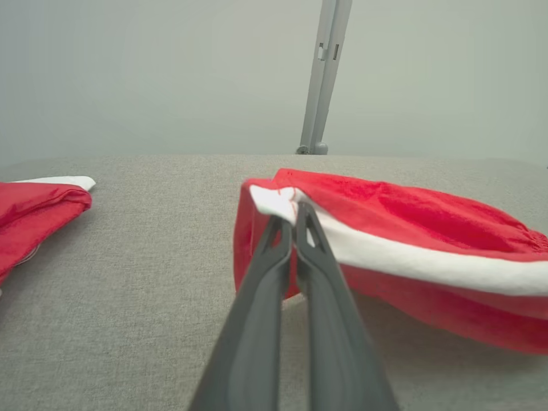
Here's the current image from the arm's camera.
[request] How far would I have to move to get from the surface at (415, 366) to the surface at (347, 24) in a straight line?
A: 170 cm B: 107 cm C: 68 cm D: 268 cm
[reply] C
[request] Quick one: depth of the surface at (119, 377)?
A: 8 cm B: 5 cm C: 19 cm D: 12 cm
[reply] C
[request] which one is more distant the surface at (322, 234) or the surface at (180, 302)
A: the surface at (322, 234) B: the surface at (180, 302)
[reply] B
[request] What is the distance between the camera and the surface at (161, 117)?
A: 102 cm B: 68 cm
[reply] B
[request] Of the surface at (347, 24) and the surface at (198, 357), is the latter farther from the camera?
A: Yes B: No
[reply] B
[request] What is the true 3D distance from the surface at (161, 117) to the surface at (119, 377)?
A: 31 cm B: 61 cm
[reply] B
[request] From where this photo was taken, how far away is the surface at (415, 366)?
A: 22 cm B: 10 cm
[reply] A
[request] Measure the surface at (198, 357) to the surface at (180, 302), straight line.
A: 3 cm B: 5 cm C: 7 cm
[reply] B
